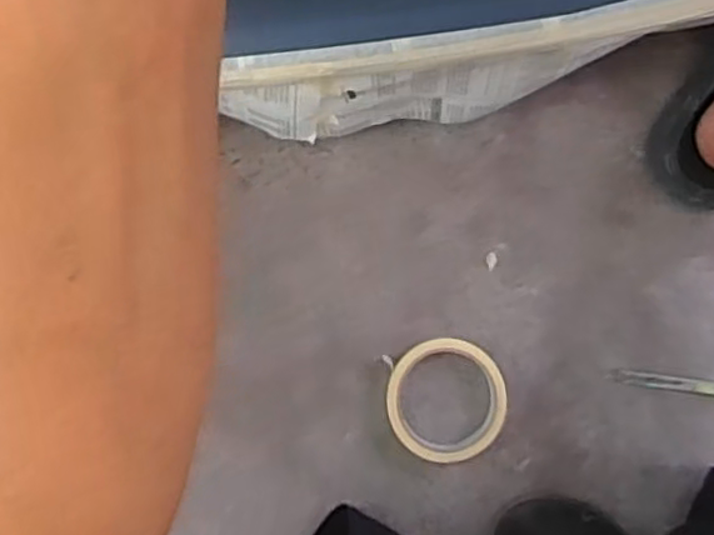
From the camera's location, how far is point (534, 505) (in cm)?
64.9

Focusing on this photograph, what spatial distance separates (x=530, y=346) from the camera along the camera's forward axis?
0.665 meters

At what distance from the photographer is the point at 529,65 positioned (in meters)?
0.519

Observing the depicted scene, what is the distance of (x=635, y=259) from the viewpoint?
66.1cm

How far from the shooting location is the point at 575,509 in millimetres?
643

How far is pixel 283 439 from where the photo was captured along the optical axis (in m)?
0.663

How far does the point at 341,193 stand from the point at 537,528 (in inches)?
12.39

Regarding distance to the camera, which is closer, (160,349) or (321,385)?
(160,349)

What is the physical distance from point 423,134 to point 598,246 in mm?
179

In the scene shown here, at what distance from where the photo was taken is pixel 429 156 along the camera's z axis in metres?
0.675

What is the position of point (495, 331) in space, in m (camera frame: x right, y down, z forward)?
(0.117, 0.053, 0.664)

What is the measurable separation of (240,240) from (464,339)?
20.6cm

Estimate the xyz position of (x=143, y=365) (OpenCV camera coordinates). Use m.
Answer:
(-0.042, 0.019, 0.161)

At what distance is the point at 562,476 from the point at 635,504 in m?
0.064

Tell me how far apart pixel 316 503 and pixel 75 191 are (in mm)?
578

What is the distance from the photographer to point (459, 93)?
578mm

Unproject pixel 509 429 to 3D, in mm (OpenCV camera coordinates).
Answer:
(127, 133, 663)

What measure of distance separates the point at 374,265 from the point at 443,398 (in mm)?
124

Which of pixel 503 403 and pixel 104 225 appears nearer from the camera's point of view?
pixel 104 225

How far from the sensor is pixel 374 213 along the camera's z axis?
67.5cm

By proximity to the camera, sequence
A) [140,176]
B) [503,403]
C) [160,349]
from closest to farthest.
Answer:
[140,176] → [160,349] → [503,403]

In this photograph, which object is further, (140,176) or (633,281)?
(633,281)

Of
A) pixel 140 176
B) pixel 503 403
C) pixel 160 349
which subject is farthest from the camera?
pixel 503 403
